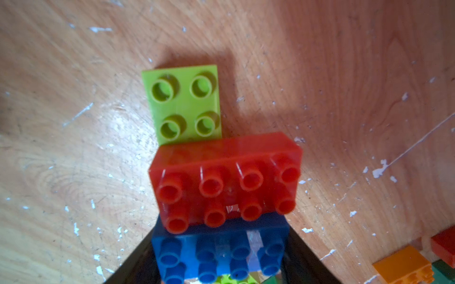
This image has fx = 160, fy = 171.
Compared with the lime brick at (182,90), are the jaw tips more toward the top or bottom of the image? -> Bottom
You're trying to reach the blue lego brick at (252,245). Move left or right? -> Right
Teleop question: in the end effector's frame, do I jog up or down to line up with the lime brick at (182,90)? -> Up
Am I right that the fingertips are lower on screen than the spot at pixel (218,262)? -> No
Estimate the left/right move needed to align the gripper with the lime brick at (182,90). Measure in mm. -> Left by 19mm
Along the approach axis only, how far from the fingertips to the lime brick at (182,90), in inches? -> Approximately 0.4in
